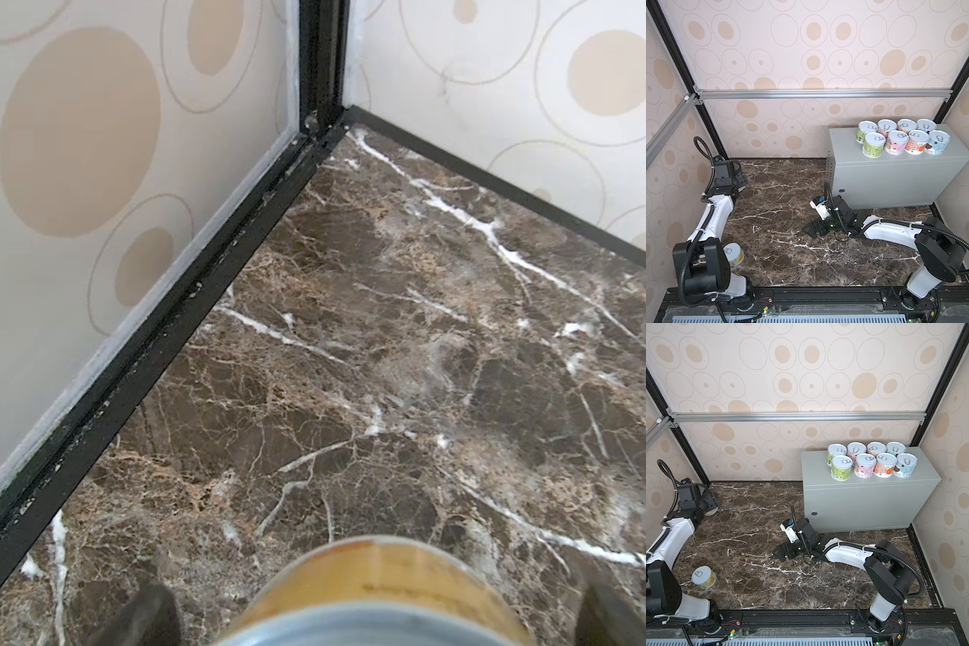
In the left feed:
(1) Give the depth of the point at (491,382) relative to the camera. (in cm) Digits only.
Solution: 33.8
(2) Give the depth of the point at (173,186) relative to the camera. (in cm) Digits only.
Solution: 37.0
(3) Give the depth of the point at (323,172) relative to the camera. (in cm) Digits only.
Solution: 41.2
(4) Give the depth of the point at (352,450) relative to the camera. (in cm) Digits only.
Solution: 31.5
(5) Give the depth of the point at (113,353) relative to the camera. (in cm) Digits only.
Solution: 38.6
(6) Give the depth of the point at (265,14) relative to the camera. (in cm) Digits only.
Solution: 37.6
